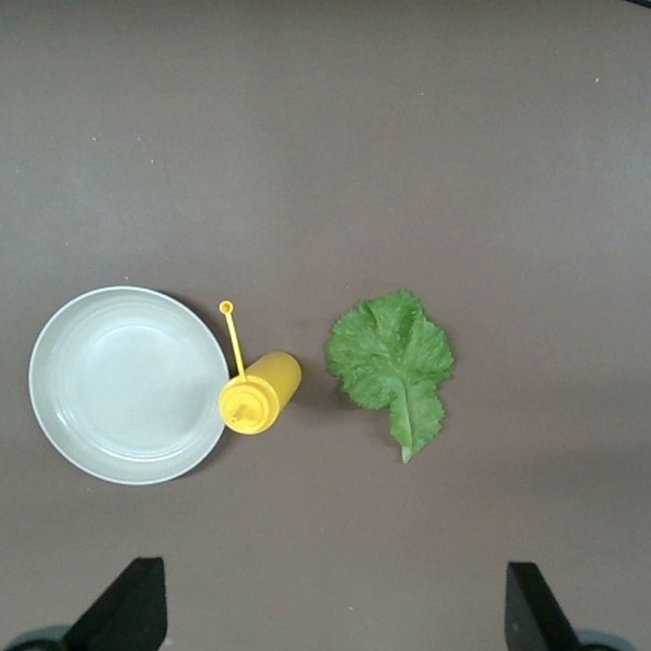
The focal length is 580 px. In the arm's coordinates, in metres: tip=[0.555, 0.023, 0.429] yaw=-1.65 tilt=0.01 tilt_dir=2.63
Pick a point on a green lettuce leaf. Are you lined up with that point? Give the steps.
Green lettuce leaf: pixel (391, 357)
Where the gripper would land: (366, 371)
Offset right in the picture: about 0.024 m
Offset up in the picture: about 0.014 m
Picture right, in the arm's axes = (cos(yaw), sin(yaw)) = (cos(-1.65), sin(-1.65)) = (-0.079, -0.997)
Picture up, in the arm's axes = (-sin(yaw), cos(yaw)) = (0.997, -0.079)
Move = offset right * picture right + offset up * picture up = 0.024 * (-0.079, -0.997) + 0.014 * (0.997, -0.079) = (0.012, -0.025) m
Target = tip + move = (0.555, 0.023) + (0.012, -0.025) = (0.567, -0.002) m
Distance to move = sqrt(0.012^2 + (-0.025)^2) = 0.028 m
Lined up (within 0.02 m)? 0.028 >= 0.02, so no
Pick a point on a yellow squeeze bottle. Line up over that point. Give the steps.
Yellow squeeze bottle: pixel (253, 399)
Where the gripper would land: (366, 371)
Offset right in the picture: about -0.083 m
Offset up in the picture: about -0.001 m
Picture right, in the arm's axes = (cos(yaw), sin(yaw)) = (cos(-1.65), sin(-1.65)) = (-0.079, -0.997)
Picture up, in the arm's axes = (-sin(yaw), cos(yaw)) = (0.997, -0.079)
Move = offset right * picture right + offset up * picture up = -0.083 * (-0.079, -0.997) + (-0.001) * (0.997, -0.079) = (0.006, 0.083) m
Target = tip + move = (0.555, 0.023) + (0.006, 0.083) = (0.561, 0.106) m
Distance to move = sqrt(0.006^2 + 0.083^2) = 0.083 m
Lined up before moving (within 0.02 m)? 0.083 >= 0.02, so no
